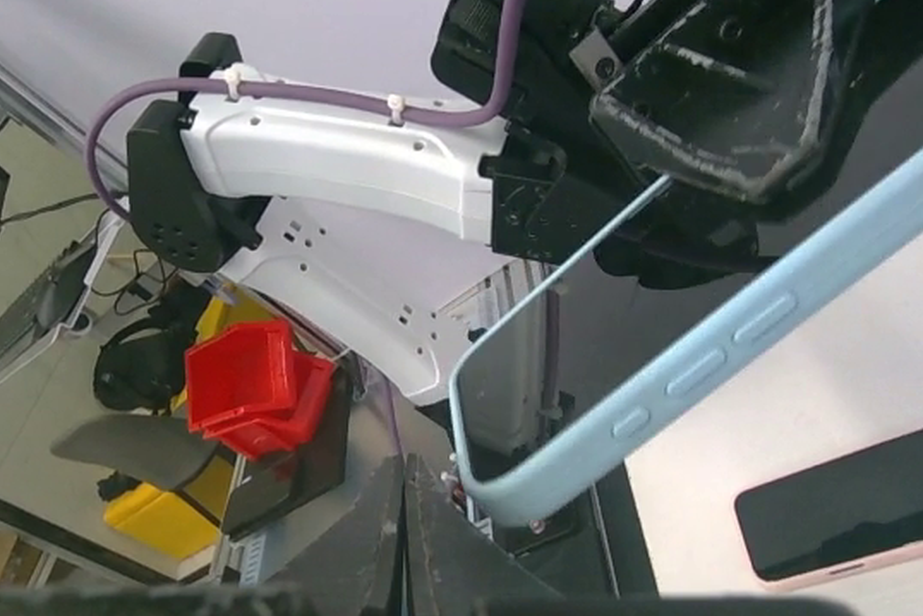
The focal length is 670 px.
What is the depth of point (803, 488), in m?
0.437
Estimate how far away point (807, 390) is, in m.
0.485
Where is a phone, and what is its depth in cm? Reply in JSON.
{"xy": [867, 510], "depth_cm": 40.3}
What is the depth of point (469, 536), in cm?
9.7
